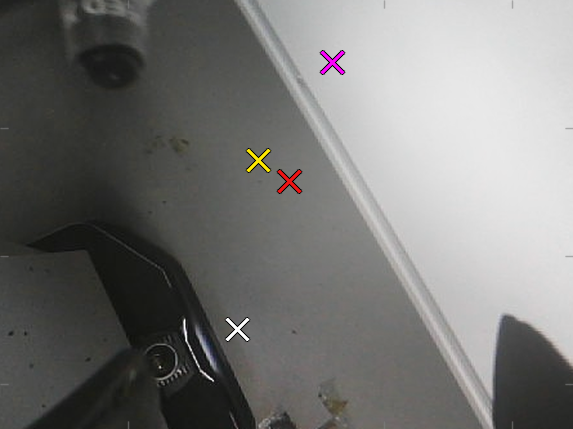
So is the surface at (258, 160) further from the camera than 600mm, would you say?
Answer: yes
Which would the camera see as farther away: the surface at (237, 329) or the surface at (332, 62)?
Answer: the surface at (237, 329)
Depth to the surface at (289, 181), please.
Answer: 1093mm
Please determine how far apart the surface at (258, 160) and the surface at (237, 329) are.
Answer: 290mm
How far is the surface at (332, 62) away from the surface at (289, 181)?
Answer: 683mm
